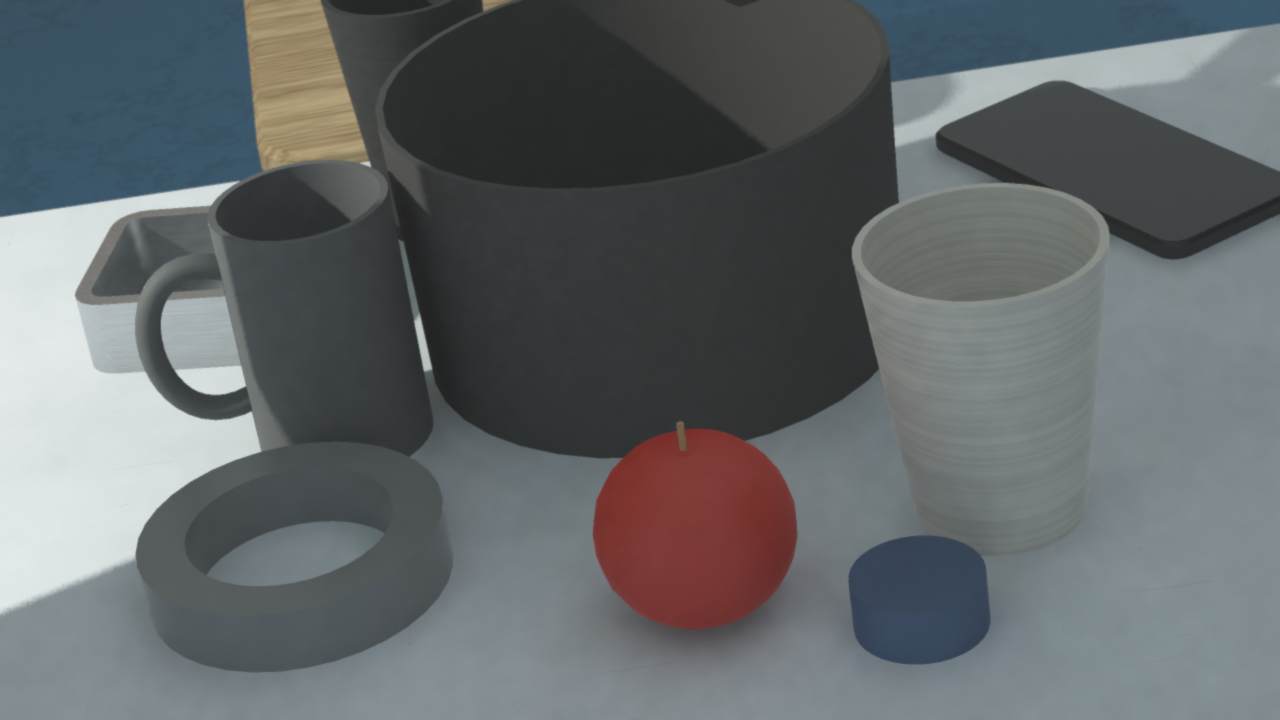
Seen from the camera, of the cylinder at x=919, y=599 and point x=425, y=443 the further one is point x=425, y=443.
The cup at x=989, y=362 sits 94 cm from the camera.
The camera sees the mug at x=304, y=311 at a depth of 105 cm.
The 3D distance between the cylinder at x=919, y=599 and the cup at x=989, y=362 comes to 8 cm.
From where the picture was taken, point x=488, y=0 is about 242 cm away.
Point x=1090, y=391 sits 97 cm from the camera.
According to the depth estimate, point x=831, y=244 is 106 cm from the camera.
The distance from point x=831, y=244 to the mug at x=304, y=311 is 20 cm.
